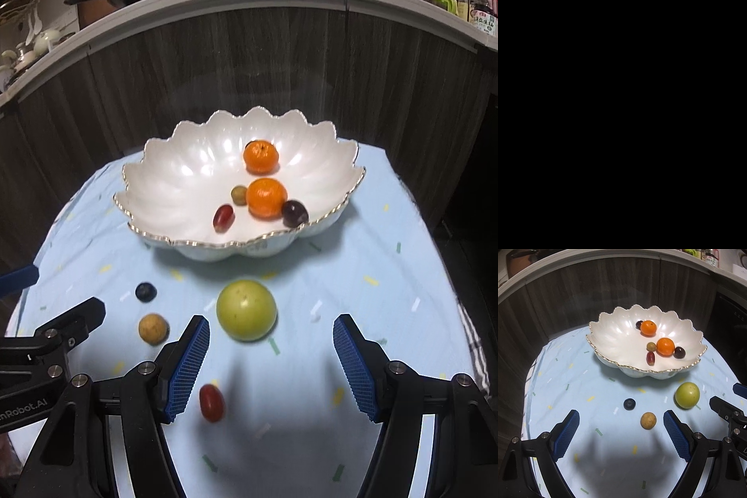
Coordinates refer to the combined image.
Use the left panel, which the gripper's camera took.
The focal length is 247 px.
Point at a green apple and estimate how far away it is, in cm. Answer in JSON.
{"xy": [246, 310], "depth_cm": 17.2}
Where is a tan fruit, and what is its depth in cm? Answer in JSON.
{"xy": [153, 328], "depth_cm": 18.5}
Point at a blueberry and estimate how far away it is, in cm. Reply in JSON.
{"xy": [146, 291], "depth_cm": 21.8}
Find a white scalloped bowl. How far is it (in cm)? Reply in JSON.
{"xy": [171, 187], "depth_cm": 31.1}
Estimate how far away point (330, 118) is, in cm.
50.6
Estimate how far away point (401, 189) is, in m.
0.296
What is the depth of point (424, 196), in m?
0.671
